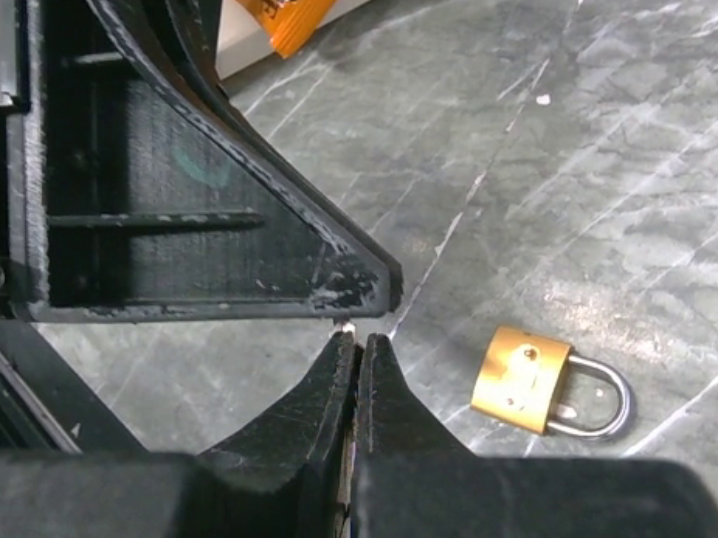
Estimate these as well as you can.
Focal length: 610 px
pixel (210,86) vs pixel (296,459), which is further away pixel (210,86)
Let me know the depth of pixel (248,82). Measure in cm. 39.5
How far away from the viewer does pixel (295,206) sit in cm? 14.4
Of pixel (683,284) and pixel (123,247), which sits deeper in the scene? pixel (683,284)
Pixel (248,82) to pixel (110,79), how far in cm? 25.3
Guess how far pixel (110,79) is from the lens. Measure in cm. 15.3
